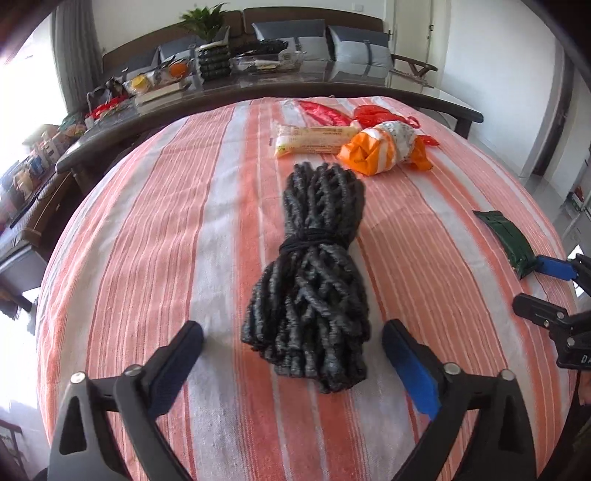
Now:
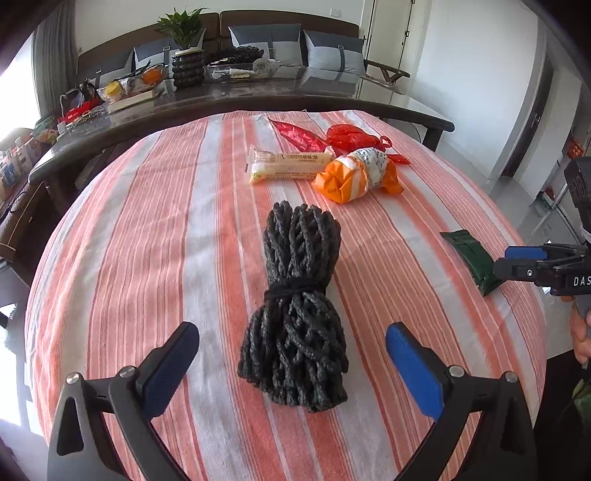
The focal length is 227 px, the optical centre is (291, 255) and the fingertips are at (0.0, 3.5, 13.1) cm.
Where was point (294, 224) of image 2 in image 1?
[314, 181]
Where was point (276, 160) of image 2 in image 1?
[300, 133]
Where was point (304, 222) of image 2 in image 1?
[325, 178]
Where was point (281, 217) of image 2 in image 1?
[301, 175]
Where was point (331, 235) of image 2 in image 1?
[355, 192]
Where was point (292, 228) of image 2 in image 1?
[312, 184]
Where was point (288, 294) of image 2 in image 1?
[303, 247]
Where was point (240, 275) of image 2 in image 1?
[258, 240]
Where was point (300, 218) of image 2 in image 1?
[321, 174]
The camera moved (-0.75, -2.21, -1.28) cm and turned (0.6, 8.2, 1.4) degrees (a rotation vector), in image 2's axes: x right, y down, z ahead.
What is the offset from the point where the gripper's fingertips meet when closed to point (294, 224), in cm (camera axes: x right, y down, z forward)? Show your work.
Match in image 1: (314, 181)
Lens distortion: small
Corrected for the turn = (314, 181) rotated by (-0.6, -8.2, -1.4) degrees = (280, 184)
Parallax in y = 184 − 224 = -40 px
Pixels from centre = 184 − 255 = -71 px
Depth = (focal length × move down − pixels from centre × move ahead) / parallax = (227 × (-2.21) − (-71) × (-1.28)) / (-40) = (-501.67 − 90.88) / (-40) = -592.55 / (-40) = 14.8 cm
Right of the camera = (x − centre x) × depth / focal length = (294 − 291) × 14.8 / 227 = 0.2 cm
Down from the camera = (y − centre y) × depth / focal length = (224 − 255) × 14.8 / 227 = -2.0 cm
Offset = (right, down, depth) − fingertips = (0.2, -2.0, 14.8) − (0.0, 3.5, 13.1) = (0.2, -5.5, 1.7) cm
Between the fingers? no
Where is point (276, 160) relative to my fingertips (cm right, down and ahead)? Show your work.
Match in image 1: (300, 133)
Lens distortion: too large to triangulate
Estimated depth ≈ 21.3 cm
Right of the camera ≈ -1.5 cm
Down from the camera ≈ -9.5 cm
Offset = (right, down, depth) − fingertips = (-1.5, -9.5, 21.3) − (0.0, 3.5, 13.1) = (-1.5, -13.0, 8.2) cm
Between the fingers? no
